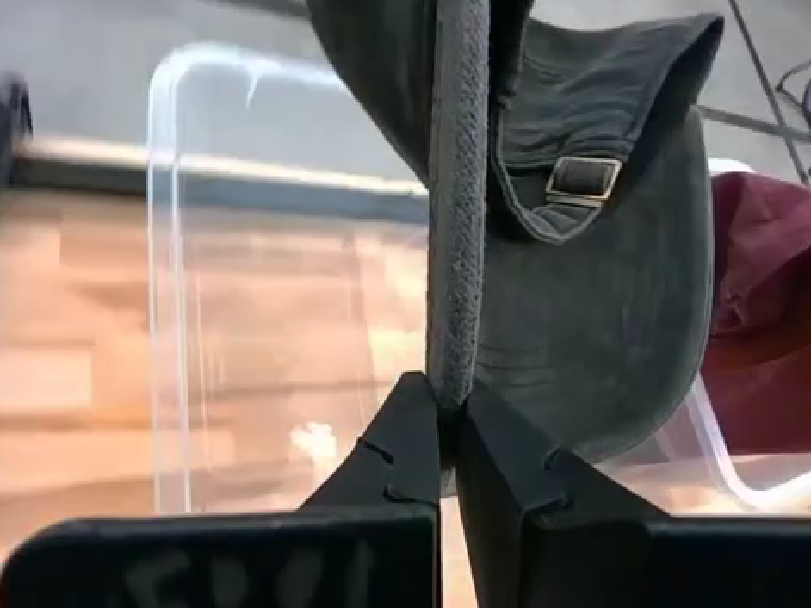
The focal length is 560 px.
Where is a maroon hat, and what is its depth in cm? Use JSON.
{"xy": [786, 357], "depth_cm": 42.0}
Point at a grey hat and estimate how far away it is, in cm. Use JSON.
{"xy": [598, 162], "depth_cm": 18.2}
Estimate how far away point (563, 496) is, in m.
0.06
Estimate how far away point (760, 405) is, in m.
0.43
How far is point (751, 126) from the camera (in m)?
2.39
